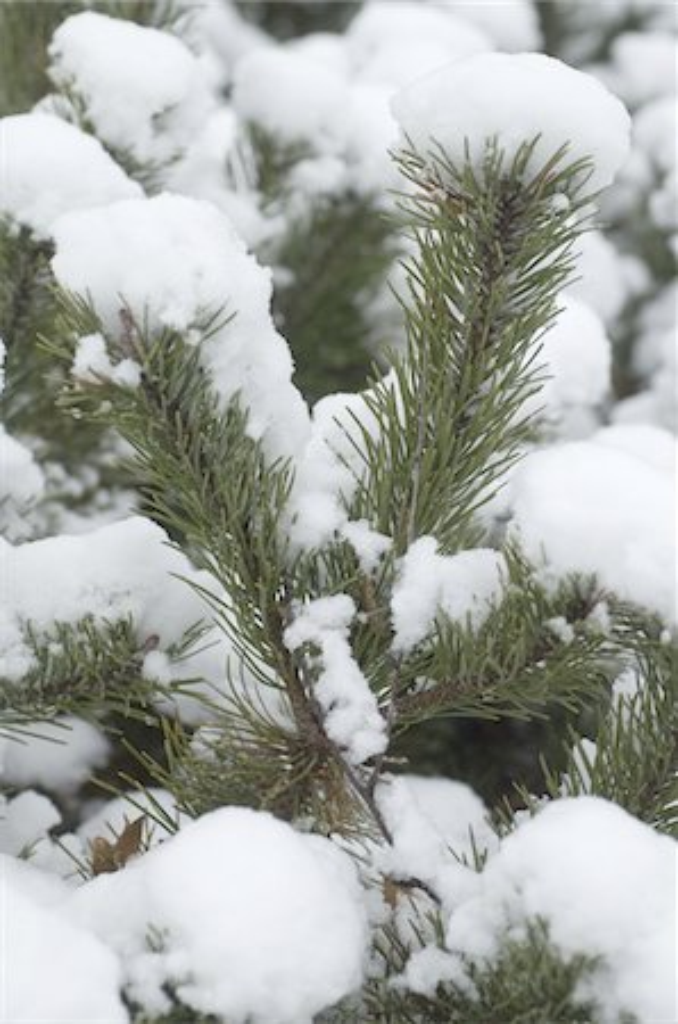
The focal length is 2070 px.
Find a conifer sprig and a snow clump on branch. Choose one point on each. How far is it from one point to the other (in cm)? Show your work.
Conifer sprig: pixel (469, 337), depth ~ 86.2 cm
Snow clump on branch: pixel (185, 294), depth ~ 79.6 cm
Gap across the image ~ 11.4 cm
Depth gap = 86.2 - 79.6 = 6.6 cm
Total distance = sqrt(gap across the image**2 + depth gap**2) = sqrt(11.4**2 + 6.6**2) = 13.2 cm
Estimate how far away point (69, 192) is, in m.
1.00
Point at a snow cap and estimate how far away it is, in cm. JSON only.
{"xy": [515, 112], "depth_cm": 81.7}
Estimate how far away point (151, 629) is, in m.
0.93
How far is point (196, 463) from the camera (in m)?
0.83
